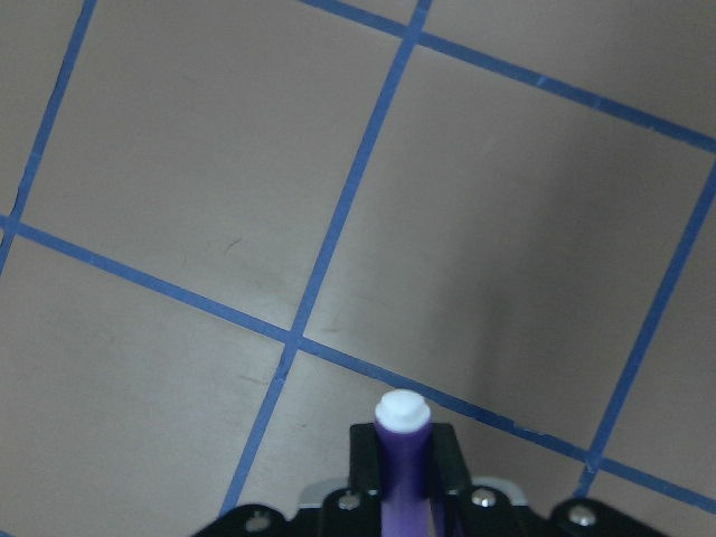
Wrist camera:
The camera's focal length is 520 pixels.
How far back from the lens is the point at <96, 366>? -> Its depth is about 0.408 m.
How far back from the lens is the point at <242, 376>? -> Its depth is about 0.399 m.
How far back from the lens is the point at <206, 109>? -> Its depth is about 0.393 m.
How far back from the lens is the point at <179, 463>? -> Its depth is about 0.405 m.
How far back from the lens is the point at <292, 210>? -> Its depth is about 0.392 m.
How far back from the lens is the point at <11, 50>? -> Its depth is about 0.403 m.
